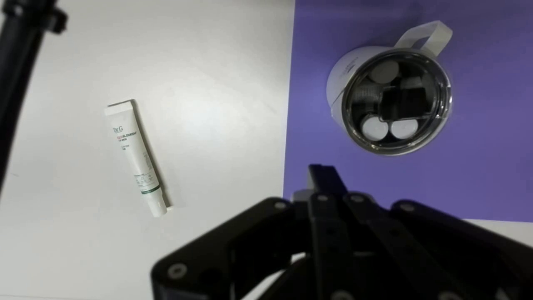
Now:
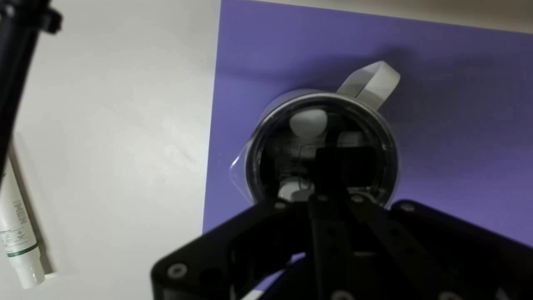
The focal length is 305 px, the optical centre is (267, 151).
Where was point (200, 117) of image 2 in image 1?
[280, 77]
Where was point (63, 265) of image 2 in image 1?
[178, 200]
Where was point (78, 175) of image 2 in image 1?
[186, 130]
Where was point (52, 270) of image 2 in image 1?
[170, 204]
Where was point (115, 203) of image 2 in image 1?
[215, 149]
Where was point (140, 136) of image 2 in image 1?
[233, 95]
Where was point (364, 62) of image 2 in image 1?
[415, 19]
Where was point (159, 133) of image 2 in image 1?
[249, 92]
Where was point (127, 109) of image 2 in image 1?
[223, 75]
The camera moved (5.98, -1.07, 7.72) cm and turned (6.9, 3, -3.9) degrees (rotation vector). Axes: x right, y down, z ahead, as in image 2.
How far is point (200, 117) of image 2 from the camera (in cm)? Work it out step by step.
Match in image 1: (280, 77)
Lens distortion: small
Without the rotation = (280, 77) rotated by (-6.9, -3, 3.9) degrees = (268, 115)
Disparity in x = 268 - 200 = 68 px
Pixels from centre = 268 - 267 = 1 px
Depth = (focal length * move right - pixels from centre * move ahead) / disparity = (305 * 5.98 - 1 * 7.72) / 68 = (1823.9 - 7.72) / 68 = 1816.18 / 68 = 26.7 cm
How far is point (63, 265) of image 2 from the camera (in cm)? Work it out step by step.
Match in image 1: (178, 200)
Lens distortion: small
Without the rotation = (178, 200) rotated by (-6.9, -3, 3.9) degrees = (153, 233)
Disparity in x = 153 - 63 = 90 px
Pixels from centre = 153 - 267 = -114 px
Depth = (focal length * move right - pixels from centre * move ahead) / disparity = (305 * 5.98 - (-114) * 7.72) / 90 = (1823.9 - (-880.08)) / 90 = 2703.98 / 90 = 30.0 cm
